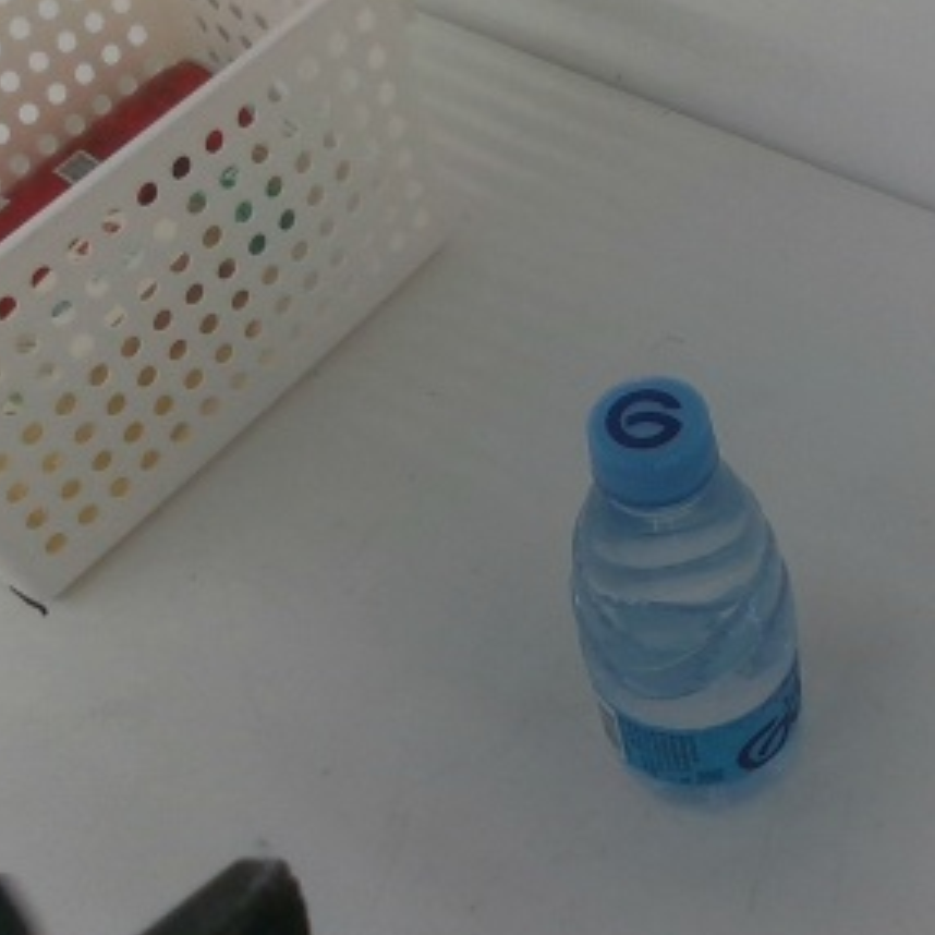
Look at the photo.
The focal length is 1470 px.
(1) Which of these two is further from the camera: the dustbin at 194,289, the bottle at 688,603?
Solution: dustbin
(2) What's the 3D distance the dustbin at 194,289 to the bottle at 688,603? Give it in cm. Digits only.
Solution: 25.2
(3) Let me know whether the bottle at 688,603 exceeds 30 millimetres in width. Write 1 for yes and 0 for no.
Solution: 1
